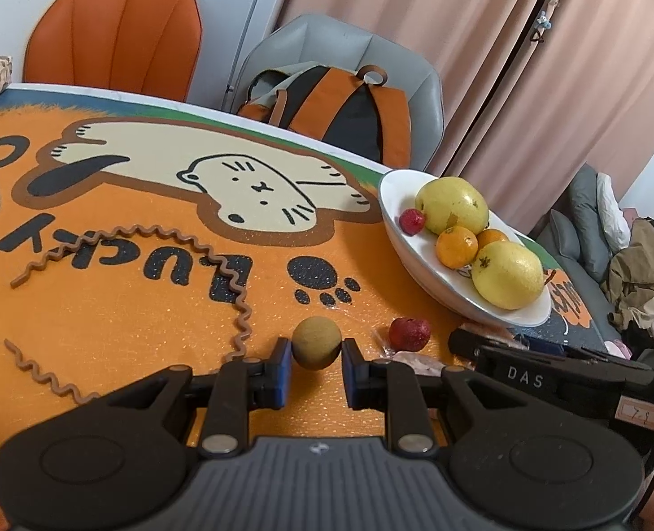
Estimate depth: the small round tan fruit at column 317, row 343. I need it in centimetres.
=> 14.9
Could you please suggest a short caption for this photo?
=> Robot gripper at a cartoon-covered table
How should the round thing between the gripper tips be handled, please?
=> Gently, without squeezing hard
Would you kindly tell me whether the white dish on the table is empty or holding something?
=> Holding fruit
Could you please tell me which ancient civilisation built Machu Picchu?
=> Machu Picchu was built by the Inca.
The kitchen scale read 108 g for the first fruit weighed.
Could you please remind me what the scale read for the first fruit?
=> 108 g
